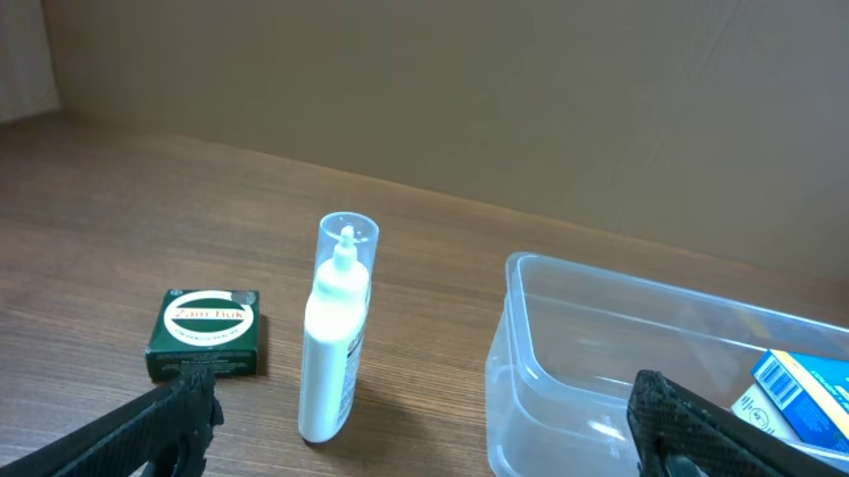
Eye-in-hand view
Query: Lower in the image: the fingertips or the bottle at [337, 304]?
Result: The fingertips are lower in the image.
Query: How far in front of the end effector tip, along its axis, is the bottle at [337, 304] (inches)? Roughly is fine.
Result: About 4 in along the axis.
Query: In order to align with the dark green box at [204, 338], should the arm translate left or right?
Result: Left, as far as I can tell.
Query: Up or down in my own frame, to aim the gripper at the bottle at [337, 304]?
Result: Go down.
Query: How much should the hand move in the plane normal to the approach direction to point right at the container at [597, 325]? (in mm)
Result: It's 132 mm right and 131 mm down.
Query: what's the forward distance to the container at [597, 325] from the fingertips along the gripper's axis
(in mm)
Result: 196 mm.
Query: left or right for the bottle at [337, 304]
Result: My answer: left.
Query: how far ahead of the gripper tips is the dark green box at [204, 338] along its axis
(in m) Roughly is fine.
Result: Roughly 0.15 m.
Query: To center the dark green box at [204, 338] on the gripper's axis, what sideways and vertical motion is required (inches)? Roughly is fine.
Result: You'd move 6 in left and 4 in down.
